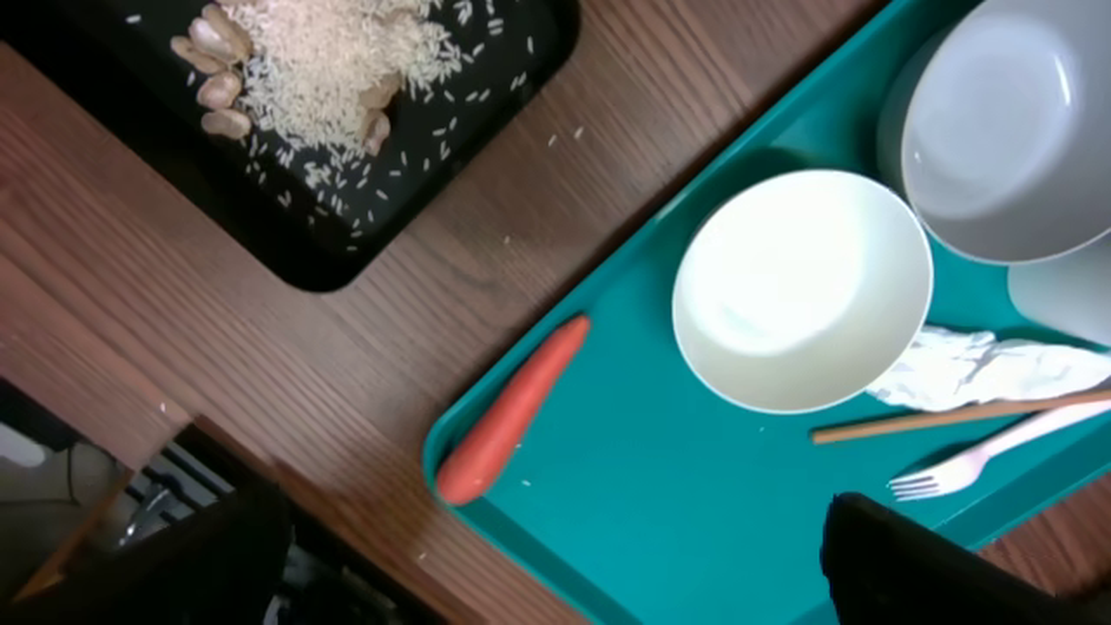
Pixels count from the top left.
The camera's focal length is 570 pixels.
If each half of the frame held a separate inventory, which half's inventory, right or left, would be missing the small white bowl @ column 804, row 283? left
Would the centre of the photo get closer to the small white bowl @ column 804, row 283 if the small white bowl @ column 804, row 283 were nudged slightly leftward? yes
